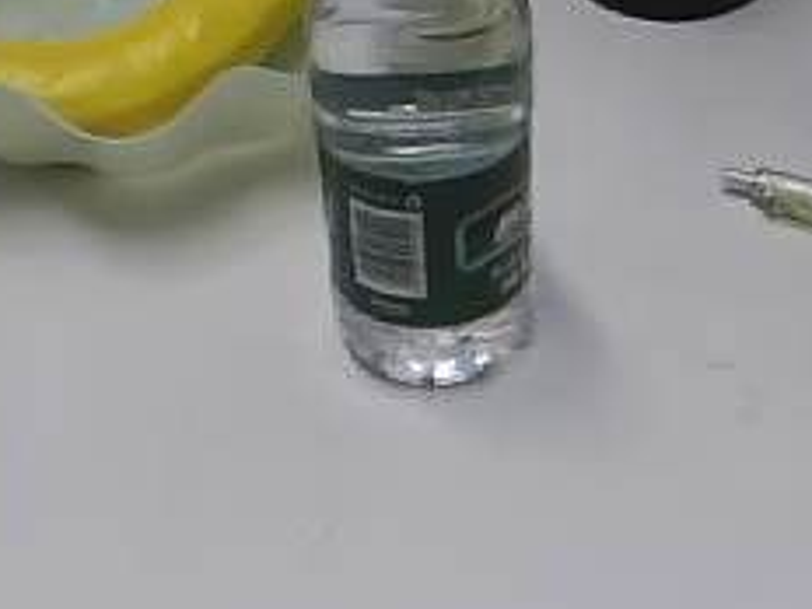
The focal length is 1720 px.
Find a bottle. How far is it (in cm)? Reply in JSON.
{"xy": [421, 50], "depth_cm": 41.5}
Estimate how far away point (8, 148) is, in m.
0.547
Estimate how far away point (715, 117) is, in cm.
57.4
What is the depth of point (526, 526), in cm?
45.6
